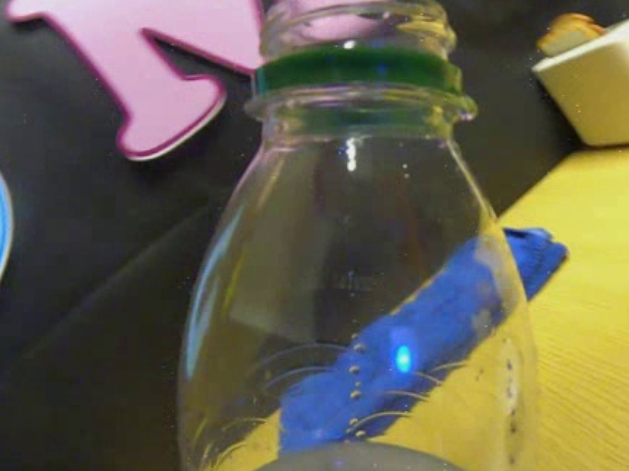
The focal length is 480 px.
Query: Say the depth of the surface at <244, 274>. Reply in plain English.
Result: About 0.074m.
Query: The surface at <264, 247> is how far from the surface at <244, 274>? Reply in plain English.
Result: About 0.006m apart.
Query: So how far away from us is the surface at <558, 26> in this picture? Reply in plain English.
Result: 0.550m.
